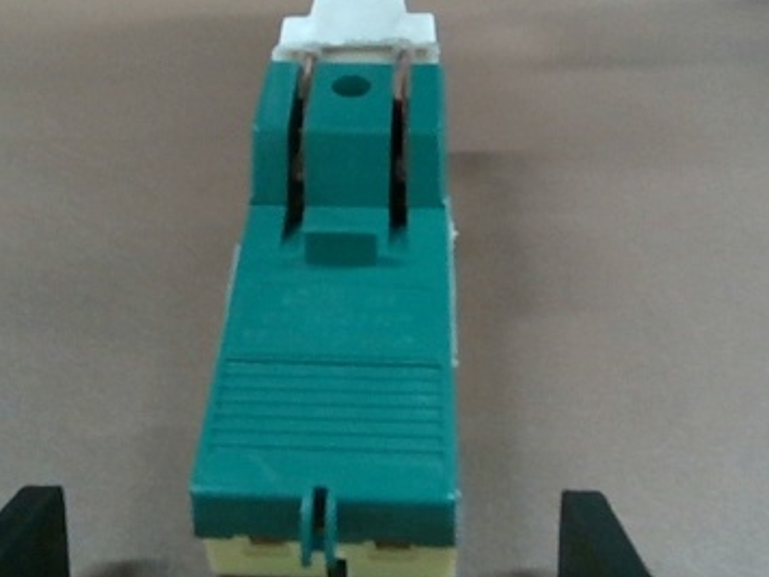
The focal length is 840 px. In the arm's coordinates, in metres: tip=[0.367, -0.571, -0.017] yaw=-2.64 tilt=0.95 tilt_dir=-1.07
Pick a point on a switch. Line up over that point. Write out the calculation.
Switch: pixel (340, 344)
Spot straight below the gripper: (312, 537)
Error right in the picture ≈ 0.007 m
Error up in the picture ≈ 0.017 m
Picture right, in the arm's axes = (cos(yaw), sin(yaw)) = (cos(-2.64), sin(-2.64)) = (-0.877, -0.481)
Picture up, in the arm's axes = (-sin(yaw), cos(yaw)) = (0.481, -0.877)
Move = error right × picture right + error up × picture up = 0.007 × (-0.877, -0.481) + 0.017 × (0.481, -0.877) = (0.002, -0.018) m
New position = tip + move = (0.367, -0.571) + (0.002, -0.018) = (0.369, -0.589) m
Length of the move = √(0.002² + (-0.018)²) = 0.018 m
Lined up before moving (within 0.02 m)? 0.018 < 0.02, so yes
